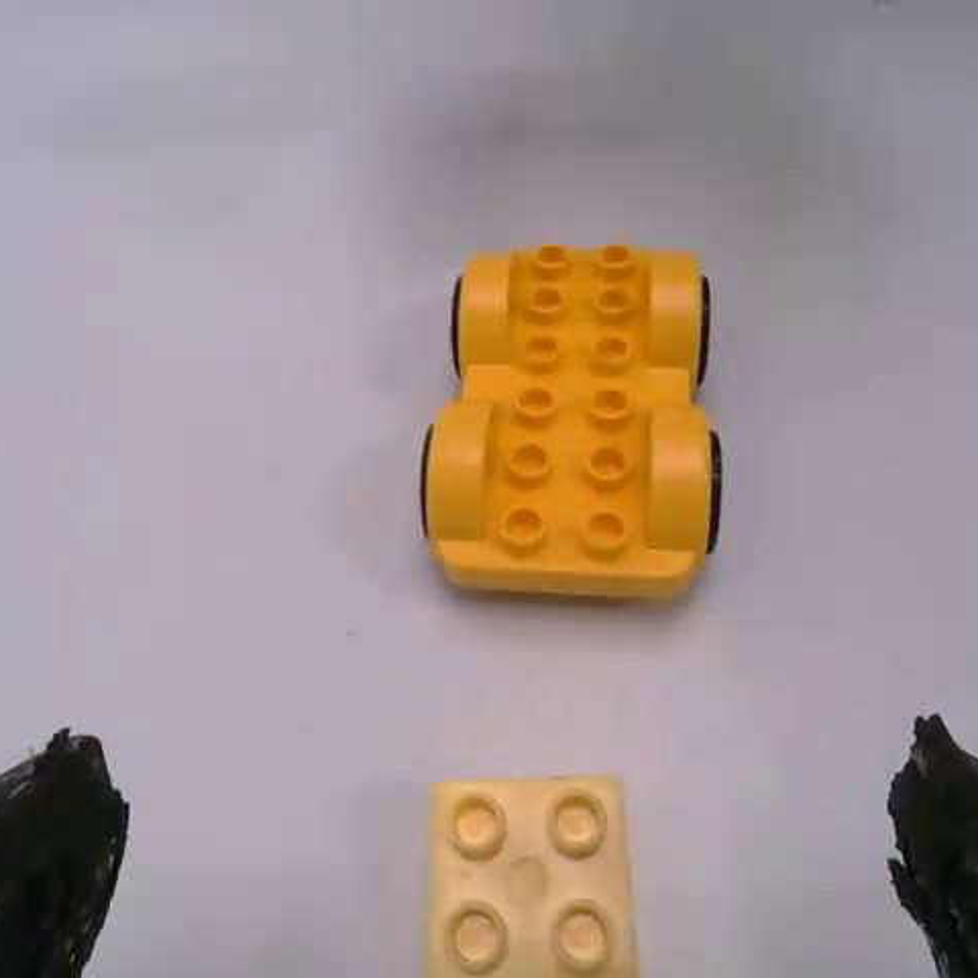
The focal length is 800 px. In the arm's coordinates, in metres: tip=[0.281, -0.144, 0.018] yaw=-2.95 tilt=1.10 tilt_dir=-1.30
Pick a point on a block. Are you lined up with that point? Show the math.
Block: at (530, 883)
Going straight down, the gripper lands at: (532, 852)
Offset right in the image: about 0.000 m
Offset up in the image: about -0.004 m
Image right, in the arm's axes = (cos(yaw), sin(yaw)) = (cos(-2.95), sin(-2.95)) = (-0.982, -0.190)
Image up, in the arm's axes = (-sin(yaw), cos(yaw)) = (0.190, -0.982)
Move = offset right * image right + offset up * image up = 0.000 * (-0.982, -0.190) + (-0.004) * (0.190, -0.982) = (-0.001, 0.004) m
Target = tip + move = (0.281, -0.144) + (-0.001, 0.004) = (0.280, -0.140) m
Distance to move = sqrt((-0.001)^2 + 0.004^2) = 0.004 m
Lined up (within 0.02 m)? 0.004 < 0.02, so yes
